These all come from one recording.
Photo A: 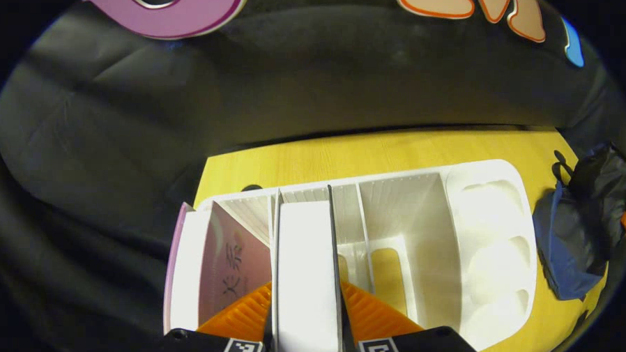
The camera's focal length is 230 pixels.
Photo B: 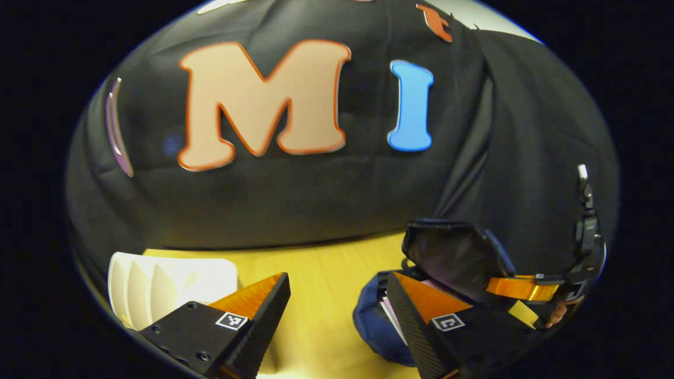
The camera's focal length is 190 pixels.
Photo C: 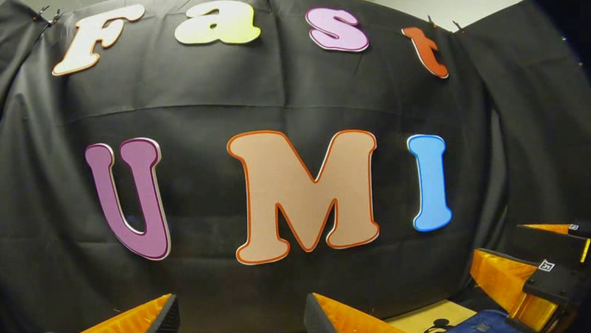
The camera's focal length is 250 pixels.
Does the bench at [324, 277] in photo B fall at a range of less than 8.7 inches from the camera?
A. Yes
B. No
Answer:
B
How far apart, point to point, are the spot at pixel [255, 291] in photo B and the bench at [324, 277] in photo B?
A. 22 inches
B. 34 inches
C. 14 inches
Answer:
C
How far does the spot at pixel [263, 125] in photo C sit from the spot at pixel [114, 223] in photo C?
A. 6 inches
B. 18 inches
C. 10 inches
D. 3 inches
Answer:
B
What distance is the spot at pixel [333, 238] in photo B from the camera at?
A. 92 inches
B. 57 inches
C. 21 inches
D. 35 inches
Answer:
C
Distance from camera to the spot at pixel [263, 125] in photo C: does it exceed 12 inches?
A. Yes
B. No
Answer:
A
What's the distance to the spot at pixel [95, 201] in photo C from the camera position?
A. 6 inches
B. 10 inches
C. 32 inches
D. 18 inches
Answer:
D
